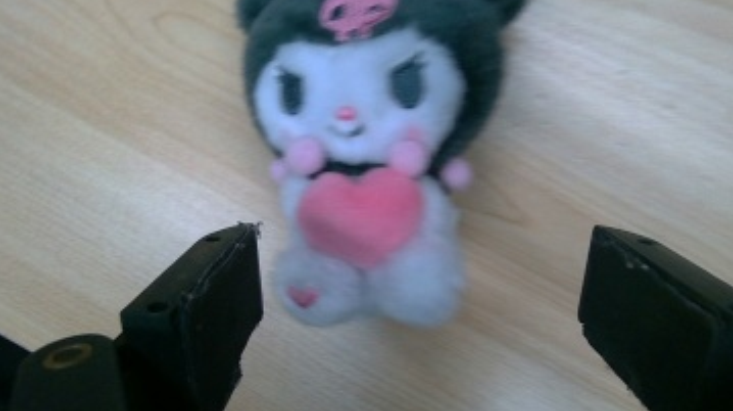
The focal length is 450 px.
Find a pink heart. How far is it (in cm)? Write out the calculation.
Pixel: (360, 213)
Opposite edges: (310, 191), (414, 233)
Size in the image = sqrt((414 - 310)^2 + (233 - 191)^2) = 112 px
True size ≈ 2.8 cm
Distance from the camera = focal length * true size / size in the image = 450 * 2.8 / 112 = 11.2 cm
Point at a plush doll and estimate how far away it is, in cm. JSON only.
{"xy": [372, 62], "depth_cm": 10.7}
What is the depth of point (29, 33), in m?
0.167
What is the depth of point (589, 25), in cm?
14.7
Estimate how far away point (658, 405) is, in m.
0.075
